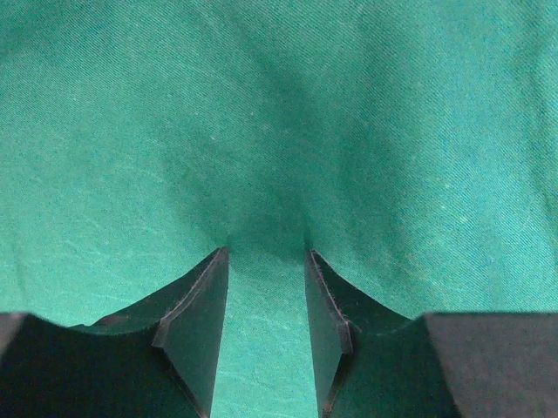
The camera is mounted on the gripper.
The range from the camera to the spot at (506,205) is 130 millimetres.
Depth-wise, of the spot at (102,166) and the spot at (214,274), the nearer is the spot at (214,274).
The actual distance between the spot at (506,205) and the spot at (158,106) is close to 141 millimetres.
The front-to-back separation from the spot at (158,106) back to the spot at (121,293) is 40 millimetres.
